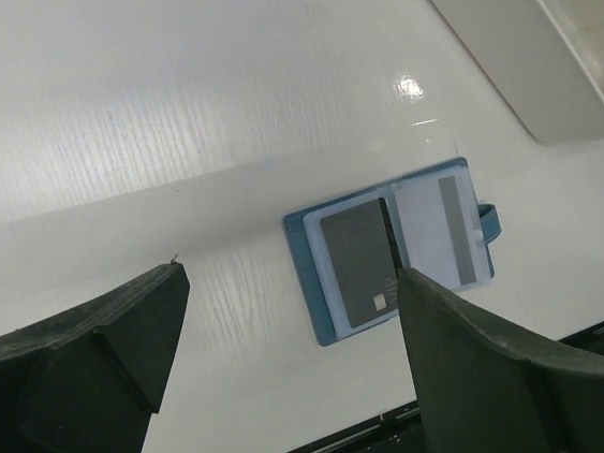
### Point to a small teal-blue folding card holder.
(391, 248)

